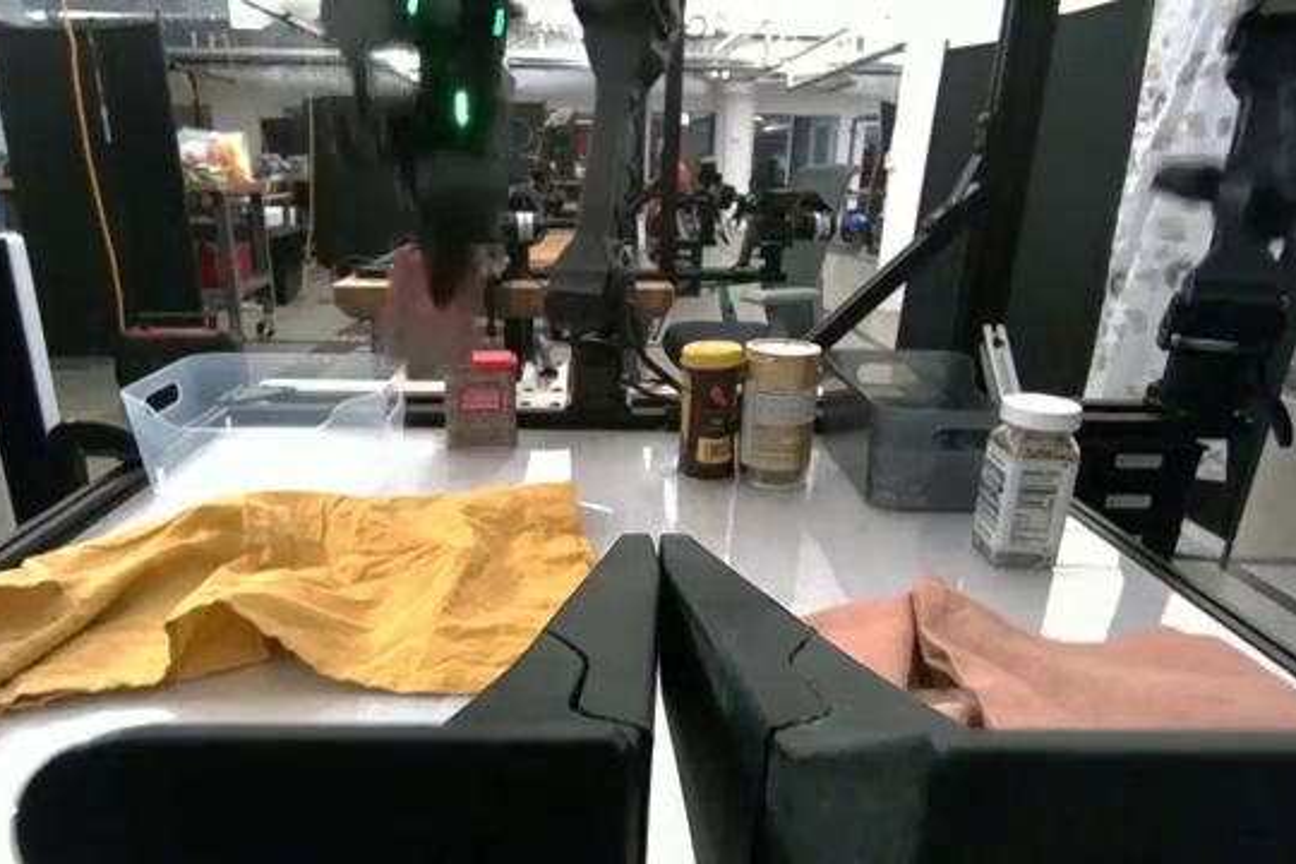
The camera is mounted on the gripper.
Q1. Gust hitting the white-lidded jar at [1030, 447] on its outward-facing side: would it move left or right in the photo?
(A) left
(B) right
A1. A

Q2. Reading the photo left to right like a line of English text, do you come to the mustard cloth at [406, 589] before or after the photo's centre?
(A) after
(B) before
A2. B

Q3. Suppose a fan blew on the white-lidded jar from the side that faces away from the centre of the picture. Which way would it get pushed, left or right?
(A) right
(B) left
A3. B

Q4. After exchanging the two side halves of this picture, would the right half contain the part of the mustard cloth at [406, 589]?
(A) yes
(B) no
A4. A

